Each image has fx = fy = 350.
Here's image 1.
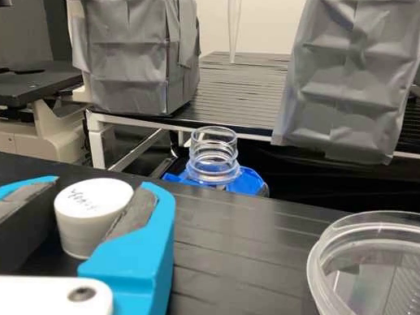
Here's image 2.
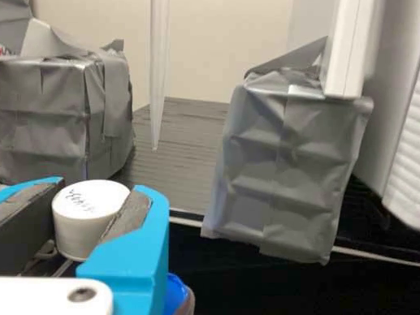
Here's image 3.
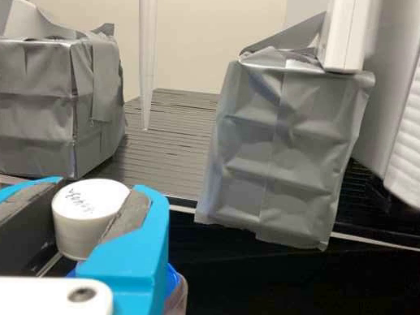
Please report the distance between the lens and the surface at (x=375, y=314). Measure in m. 0.403
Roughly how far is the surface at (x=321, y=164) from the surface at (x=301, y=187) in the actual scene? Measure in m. 0.021
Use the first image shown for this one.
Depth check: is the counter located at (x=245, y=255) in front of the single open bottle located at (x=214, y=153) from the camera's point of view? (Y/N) Y.
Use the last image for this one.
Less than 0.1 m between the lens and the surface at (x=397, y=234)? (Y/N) N.
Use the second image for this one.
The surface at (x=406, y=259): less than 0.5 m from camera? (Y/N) Y.
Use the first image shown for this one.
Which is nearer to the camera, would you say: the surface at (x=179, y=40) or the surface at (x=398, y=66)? surface at (x=398, y=66)
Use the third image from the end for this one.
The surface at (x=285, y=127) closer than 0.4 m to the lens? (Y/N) Y.
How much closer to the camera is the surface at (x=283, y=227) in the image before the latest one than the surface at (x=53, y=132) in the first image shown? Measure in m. 0.161
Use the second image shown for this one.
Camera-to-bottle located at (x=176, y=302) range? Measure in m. 0.231
